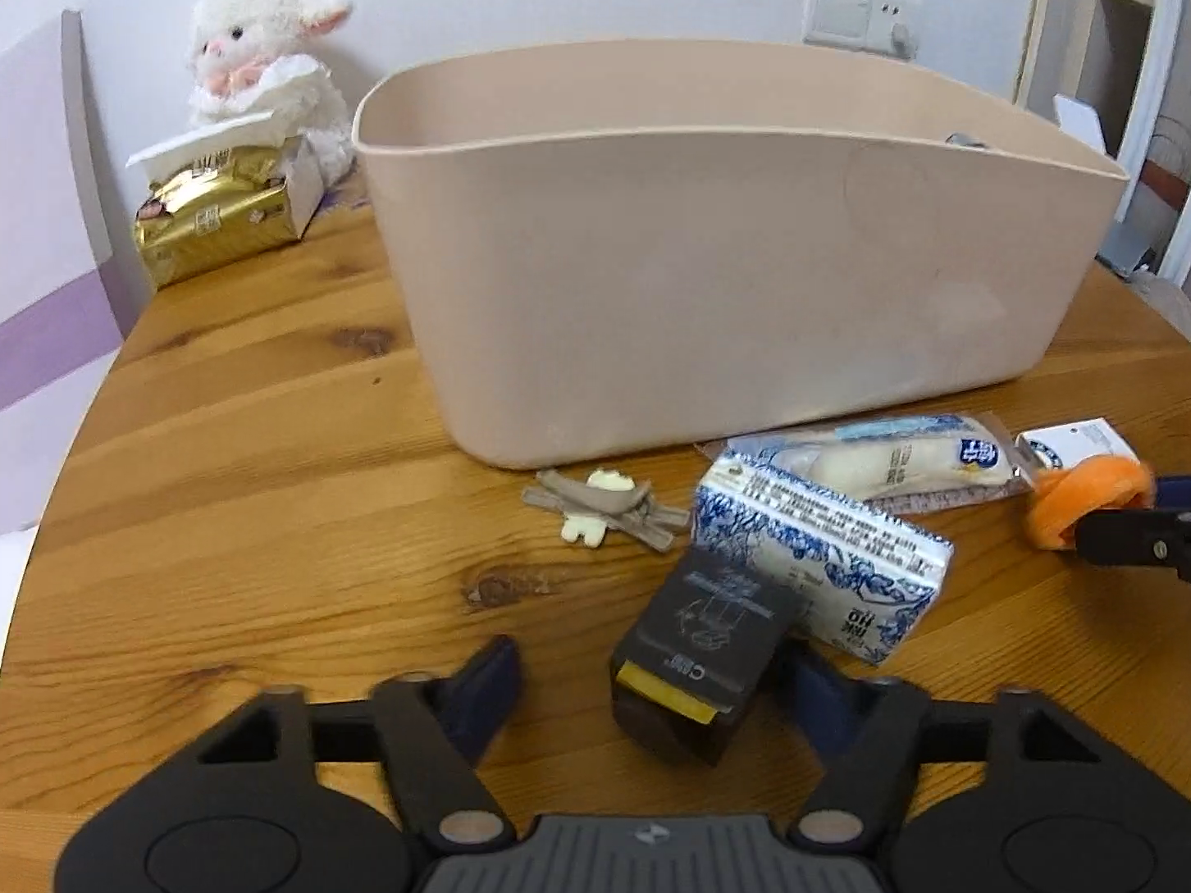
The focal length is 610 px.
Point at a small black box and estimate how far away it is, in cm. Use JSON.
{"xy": [701, 657], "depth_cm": 12.7}
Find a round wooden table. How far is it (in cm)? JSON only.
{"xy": [242, 476], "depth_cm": 20.9}
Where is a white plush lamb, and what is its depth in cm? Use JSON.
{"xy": [266, 58], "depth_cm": 32.1}
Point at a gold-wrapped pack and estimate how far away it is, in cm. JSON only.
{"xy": [213, 222], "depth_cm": 31.1}
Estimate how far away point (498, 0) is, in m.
0.435
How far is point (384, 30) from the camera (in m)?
0.418
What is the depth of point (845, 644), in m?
0.162
